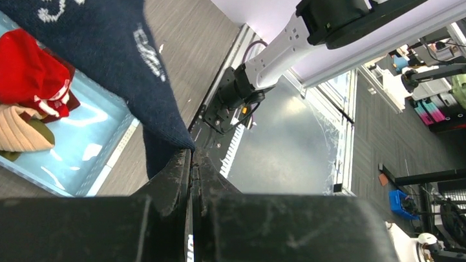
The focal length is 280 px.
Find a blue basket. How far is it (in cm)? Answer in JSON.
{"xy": [397, 195], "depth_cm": 278.0}
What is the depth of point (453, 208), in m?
2.909
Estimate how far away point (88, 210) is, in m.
0.033
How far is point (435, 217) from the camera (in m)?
2.872
